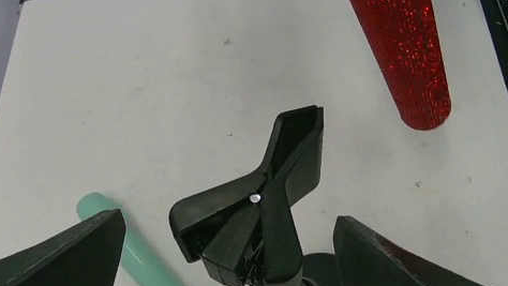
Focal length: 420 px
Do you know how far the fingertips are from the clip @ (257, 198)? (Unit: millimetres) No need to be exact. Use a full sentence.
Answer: The clip @ (257, 198) sits 14 millimeters from the gripper's fingertips.
